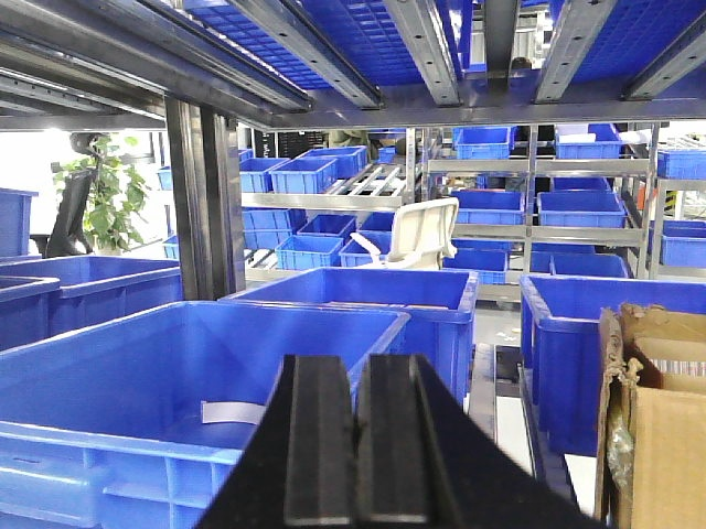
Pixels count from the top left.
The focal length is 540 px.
Does the photo show a cardboard box?
Answer:
Yes
Camera distance of the pale flat strip seen at (x=235, y=411) in inches? No need to be exact.
Answer:
About 29 in
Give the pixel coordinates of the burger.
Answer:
No burger visible
